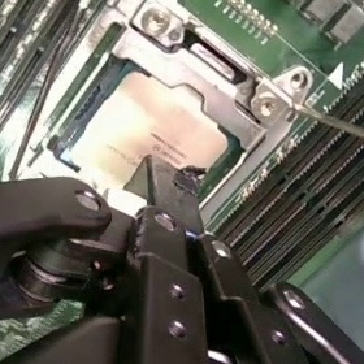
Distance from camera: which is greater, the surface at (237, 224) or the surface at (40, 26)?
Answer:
surface at (237, 224)
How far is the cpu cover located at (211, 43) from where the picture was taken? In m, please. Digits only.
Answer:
0.168
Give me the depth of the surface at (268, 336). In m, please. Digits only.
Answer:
0.093
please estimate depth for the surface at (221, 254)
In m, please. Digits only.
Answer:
0.130
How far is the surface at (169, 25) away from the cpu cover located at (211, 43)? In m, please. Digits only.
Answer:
0.015
